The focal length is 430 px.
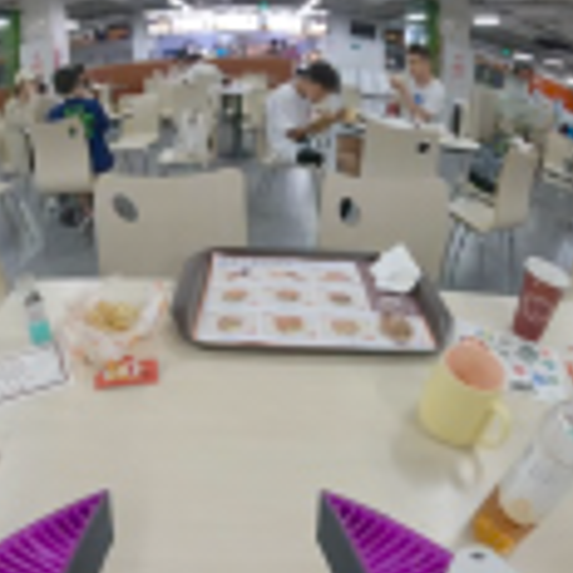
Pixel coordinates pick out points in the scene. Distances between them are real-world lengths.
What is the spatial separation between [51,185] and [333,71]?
1731mm

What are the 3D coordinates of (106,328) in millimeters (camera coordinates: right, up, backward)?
(-255, -56, -575)

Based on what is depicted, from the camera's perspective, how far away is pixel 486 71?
6256 millimetres

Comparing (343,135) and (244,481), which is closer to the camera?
(244,481)

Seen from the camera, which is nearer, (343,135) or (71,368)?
(71,368)

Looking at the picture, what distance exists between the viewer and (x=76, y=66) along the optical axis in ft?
6.697

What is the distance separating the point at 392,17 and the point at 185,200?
7.822 metres

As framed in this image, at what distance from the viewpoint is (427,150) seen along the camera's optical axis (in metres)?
1.882

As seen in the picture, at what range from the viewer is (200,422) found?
0.483 meters

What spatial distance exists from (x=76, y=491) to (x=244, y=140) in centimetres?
503.6

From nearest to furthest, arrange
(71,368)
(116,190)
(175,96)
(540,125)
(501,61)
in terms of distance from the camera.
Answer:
(71,368), (116,190), (175,96), (540,125), (501,61)

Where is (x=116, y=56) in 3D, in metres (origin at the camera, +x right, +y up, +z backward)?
(-2.866, 4.306, -6.620)

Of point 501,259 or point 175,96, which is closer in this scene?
point 501,259

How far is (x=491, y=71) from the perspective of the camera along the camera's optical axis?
624.4 cm

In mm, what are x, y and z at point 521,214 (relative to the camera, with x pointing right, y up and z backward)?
(1308, 426, -2105)

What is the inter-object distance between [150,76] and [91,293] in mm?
6895

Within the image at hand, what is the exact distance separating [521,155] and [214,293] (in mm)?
1908

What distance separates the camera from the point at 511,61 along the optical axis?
610.5cm

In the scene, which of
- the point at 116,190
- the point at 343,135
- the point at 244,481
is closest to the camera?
the point at 244,481

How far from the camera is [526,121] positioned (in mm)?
5433

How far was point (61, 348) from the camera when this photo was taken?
1.892ft

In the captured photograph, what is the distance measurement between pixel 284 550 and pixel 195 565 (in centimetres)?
8.5

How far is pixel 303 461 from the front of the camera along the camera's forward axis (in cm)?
44.5
